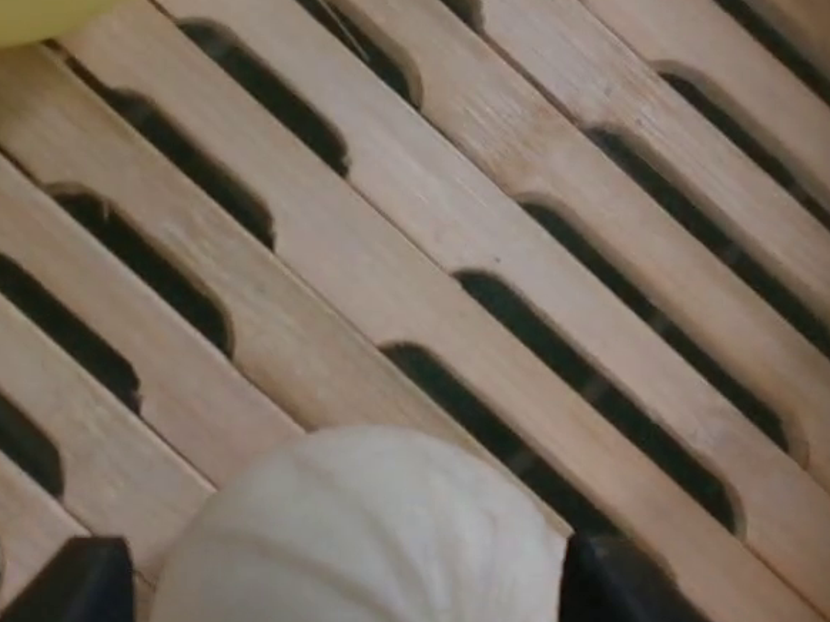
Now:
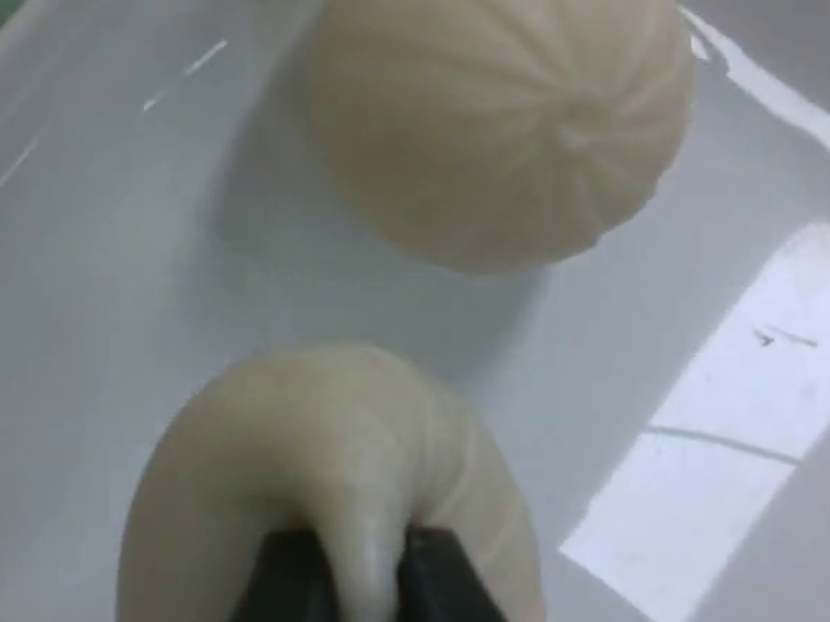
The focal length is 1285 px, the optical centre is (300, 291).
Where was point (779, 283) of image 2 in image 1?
out of view
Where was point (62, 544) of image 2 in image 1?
out of view
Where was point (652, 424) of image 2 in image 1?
out of view
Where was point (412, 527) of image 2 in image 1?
on the gripper
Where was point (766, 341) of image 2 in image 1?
out of view
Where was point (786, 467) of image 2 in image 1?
out of view
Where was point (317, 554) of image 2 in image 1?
on the gripper
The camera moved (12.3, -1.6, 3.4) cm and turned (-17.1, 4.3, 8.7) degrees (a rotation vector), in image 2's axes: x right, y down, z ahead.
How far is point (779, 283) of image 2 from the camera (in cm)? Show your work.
In image 1: out of view, so can't triangulate
Depth by eye ~ 21.4 cm
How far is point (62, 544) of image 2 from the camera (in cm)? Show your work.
In image 1: out of view, so can't triangulate
Depth by eye ~ 18.9 cm
